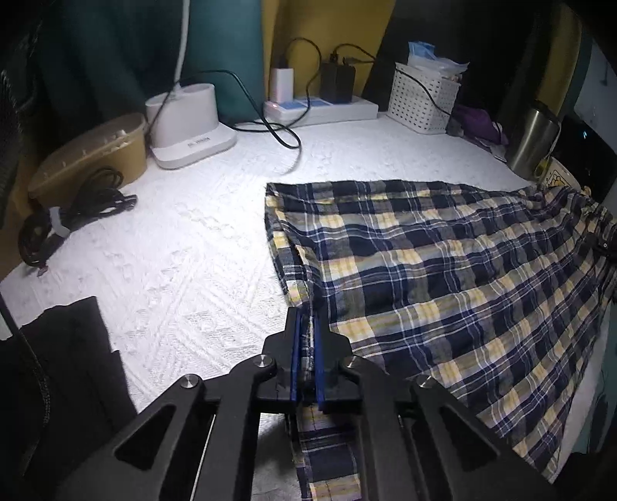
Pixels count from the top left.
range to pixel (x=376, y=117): 36 centimetres
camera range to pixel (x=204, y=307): 13 centimetres
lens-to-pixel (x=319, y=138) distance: 28 centimetres
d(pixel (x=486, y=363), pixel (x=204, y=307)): 18 centimetres
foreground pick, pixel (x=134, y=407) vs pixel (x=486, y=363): Pixel (x=134, y=407)
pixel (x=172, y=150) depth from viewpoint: 23 centimetres
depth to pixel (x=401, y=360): 11 centimetres
